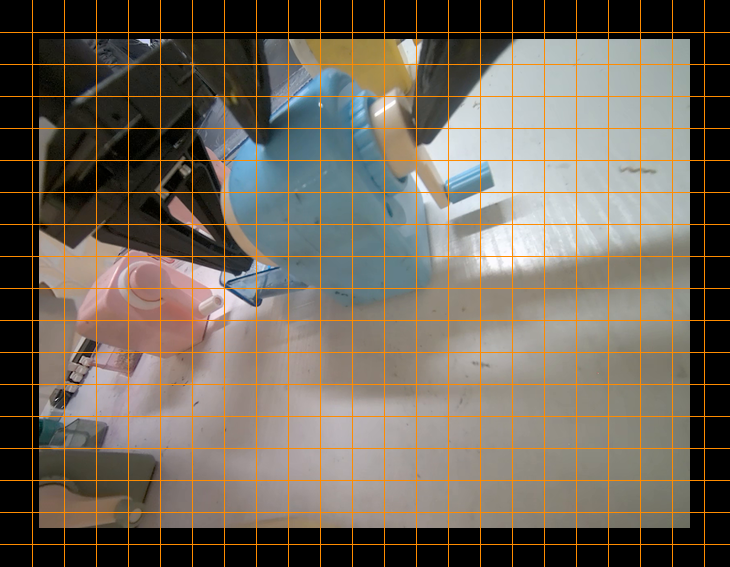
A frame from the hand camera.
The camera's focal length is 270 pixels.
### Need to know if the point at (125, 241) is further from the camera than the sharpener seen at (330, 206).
yes

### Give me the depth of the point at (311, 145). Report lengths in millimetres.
84

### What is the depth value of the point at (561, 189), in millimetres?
118

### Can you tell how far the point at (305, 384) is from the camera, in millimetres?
143

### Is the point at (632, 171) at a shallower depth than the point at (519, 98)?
yes

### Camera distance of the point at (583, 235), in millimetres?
107

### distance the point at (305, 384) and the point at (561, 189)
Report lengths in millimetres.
143

